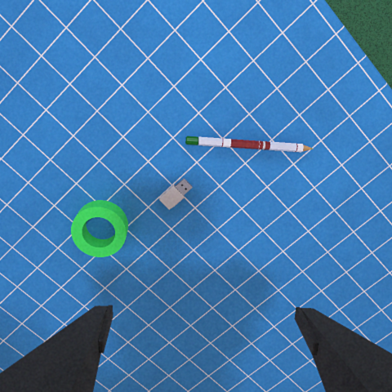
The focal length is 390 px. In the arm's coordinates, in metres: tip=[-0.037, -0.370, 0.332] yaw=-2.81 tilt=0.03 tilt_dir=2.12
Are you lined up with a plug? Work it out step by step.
Plug: at (175, 193)
Where the gripper would land: (185, 157)
Offset right in the picture ≈ -0.009 m
Offset up in the picture ≈ -0.034 m
Picture right, in the arm's axes = (cos(yaw), sin(yaw)) = (cos(-2.81), sin(-2.81)) = (-0.946, -0.326)
Picture up, in the arm's axes = (-sin(yaw), cos(yaw)) = (0.326, -0.946)
Move = offset right × picture right + offset up × picture up = -0.009 × (-0.946, -0.326) + (-0.034) × (0.326, -0.946) = (-0.003, 0.035) m
Goal = tip + move = (-0.037, -0.370) + (-0.003, 0.035) = (-0.040, -0.335) m
Length of the move = √((-0.003)² + 0.035²) = 0.035 m
Lined up (within 0.02 m)? 0.035 ≥ 0.02, so no
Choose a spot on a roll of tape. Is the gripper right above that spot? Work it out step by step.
Roll of tape: at (92, 242)
Where the gripper would land: (185, 157)
Offset right in the picture ≈ -0.089 m
Offset up in the picture ≈ -0.085 m
Picture right, in the arm's axes = (cos(yaw), sin(yaw)) = (cos(-2.81), sin(-2.81)) = (-0.946, -0.326)
Picture up, in the arm's axes = (-sin(yaw), cos(yaw)) = (0.326, -0.946)
Move = offset right × picture right + offset up × picture up = -0.089 × (-0.946, -0.326) + (-0.085) × (0.326, -0.946) = (0.056, 0.109) m
Goal = tip + move = (-0.037, -0.370) + (0.056, 0.109) = (0.019, -0.261) m
Length of the move = √(0.056² + 0.109²) = 0.123 m
Lined up (within 0.02 m)? 0.123 ≥ 0.02, so no
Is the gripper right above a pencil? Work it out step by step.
Pencil: at (246, 144)
Where the gripper would land: (185, 157)
Offset right in the picture ≈ 0.056 m
Offset up in the picture ≈ 0.016 m
Picture right, in the arm's axes = (cos(yaw), sin(yaw)) = (cos(-2.81), sin(-2.81)) = (-0.946, -0.326)
Picture up, in the arm's axes = (-sin(yaw), cos(yaw)) = (0.326, -0.946)
Move = offset right × picture right + offset up × picture up = 0.056 × (-0.946, -0.326) + 0.016 × (0.326, -0.946) = (-0.048, -0.033) m
Goal = tip + move = (-0.037, -0.370) + (-0.048, -0.033) = (-0.085, -0.403) m
Length of the move = √((-0.048)² + (-0.033)²) = 0.058 m
Lined up (within 0.02 m)? 0.058 ≥ 0.02, so no
